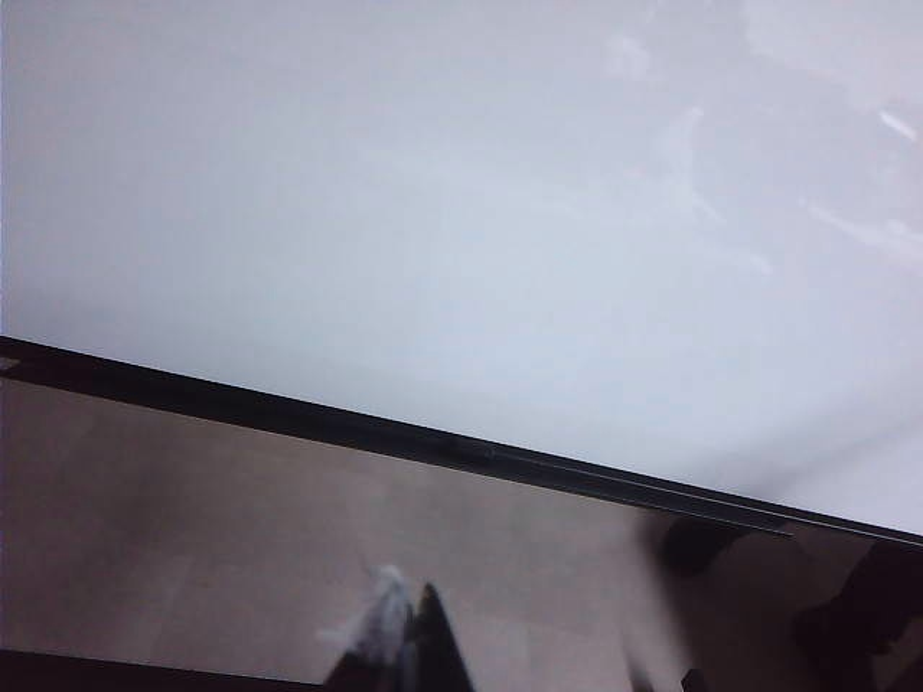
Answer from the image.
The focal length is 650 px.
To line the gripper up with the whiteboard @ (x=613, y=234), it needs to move four inches to the right.
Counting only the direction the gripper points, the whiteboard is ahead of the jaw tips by fourteen inches.
